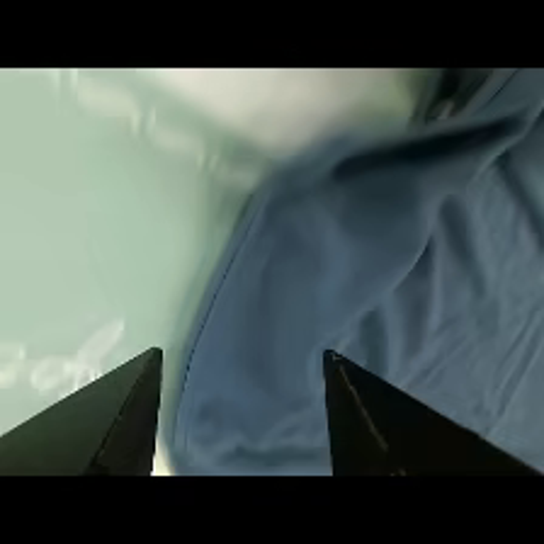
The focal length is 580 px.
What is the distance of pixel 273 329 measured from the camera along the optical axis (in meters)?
0.305

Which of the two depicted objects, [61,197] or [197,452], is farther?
[197,452]

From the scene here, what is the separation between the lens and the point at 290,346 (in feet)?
1.032

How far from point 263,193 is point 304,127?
36 millimetres

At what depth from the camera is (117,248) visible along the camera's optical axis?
0.242 m

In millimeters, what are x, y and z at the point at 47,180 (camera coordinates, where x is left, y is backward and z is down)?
(77, -219, -38)

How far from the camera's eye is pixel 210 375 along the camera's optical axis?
29.4 centimetres

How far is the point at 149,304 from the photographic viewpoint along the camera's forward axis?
0.260m

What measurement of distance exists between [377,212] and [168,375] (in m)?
0.139

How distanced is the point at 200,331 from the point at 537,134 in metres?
0.241

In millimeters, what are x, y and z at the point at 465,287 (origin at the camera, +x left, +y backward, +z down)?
(-138, -380, 4)

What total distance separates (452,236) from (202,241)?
173 mm

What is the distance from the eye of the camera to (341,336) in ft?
1.092

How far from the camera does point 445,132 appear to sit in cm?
31.7

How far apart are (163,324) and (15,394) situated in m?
0.069

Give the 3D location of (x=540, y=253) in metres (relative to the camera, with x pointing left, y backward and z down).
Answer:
(-0.200, -0.407, -0.019)

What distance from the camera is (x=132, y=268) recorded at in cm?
24.9

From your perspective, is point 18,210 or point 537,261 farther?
point 537,261

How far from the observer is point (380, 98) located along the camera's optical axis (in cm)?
29.0

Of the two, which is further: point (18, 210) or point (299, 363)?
point (299, 363)
